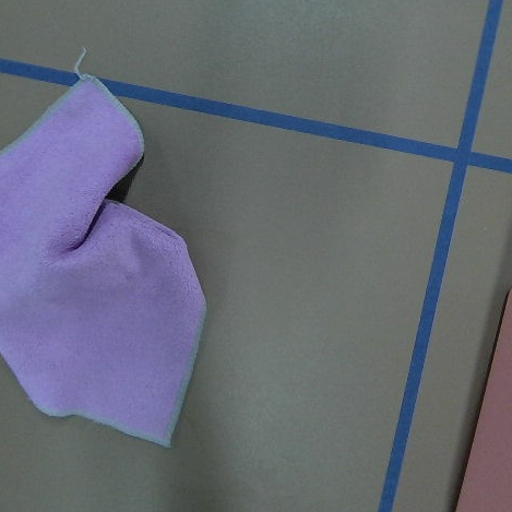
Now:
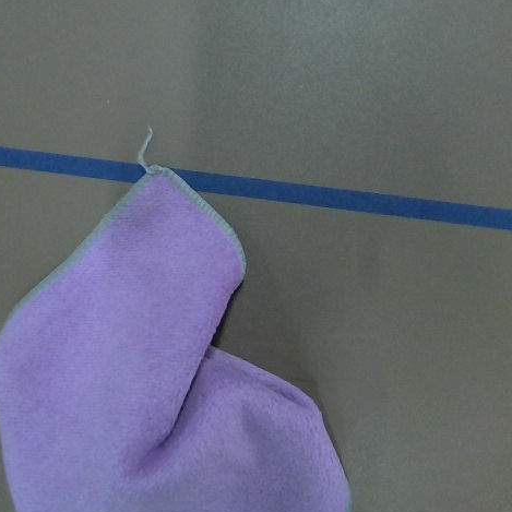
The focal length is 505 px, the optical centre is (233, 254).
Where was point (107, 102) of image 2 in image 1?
[55, 27]
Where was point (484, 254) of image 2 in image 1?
[303, 151]
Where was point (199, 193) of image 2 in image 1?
[116, 96]
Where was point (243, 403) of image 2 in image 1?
[132, 228]
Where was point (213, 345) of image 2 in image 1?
[119, 199]
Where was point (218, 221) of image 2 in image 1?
[127, 115]
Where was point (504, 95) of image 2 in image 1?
[324, 45]
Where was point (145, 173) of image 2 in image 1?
[79, 79]
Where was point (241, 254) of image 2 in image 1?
[141, 138]
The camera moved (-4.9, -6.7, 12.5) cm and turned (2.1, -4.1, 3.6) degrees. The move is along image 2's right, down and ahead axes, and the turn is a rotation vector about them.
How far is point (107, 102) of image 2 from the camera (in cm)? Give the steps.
Same point in image 1: (55, 27)
Lens distortion: small
Corrected for the turn = (55, 27) rotated by (-2.1, 4.1, -3.6) degrees = (84, 64)
Shift in y = 64 - 102 = -38 px
Pixels from centre = 64 - 254 = -190 px
Depth = (focal length · move down - pixels from centre · move ahead) / shift = (505 · (-6.7) - (-190) · 12.5) / (-38) = (-3383.5 - (-2375)) / (-38) = -1008.5 / (-38) = 26.5 cm
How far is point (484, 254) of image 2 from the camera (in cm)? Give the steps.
Same point in image 1: (303, 151)
Lens distortion: small
Corrected for the turn = (303, 151) rotated by (-2.1, 4.1, -3.6) degrees = (334, 164)
Shift in x = 334 - 484 = -150 px
Pixels from centre = 334 - 233 = 101 px
Depth = (focal length · move right - pixels from centre · move ahead) / shift = (505 · (-4.9) - 101 · 12.5) / (-150) = (-2474.5 - 1262.5) / (-150) = -3737 / (-150) = 24.9 cm
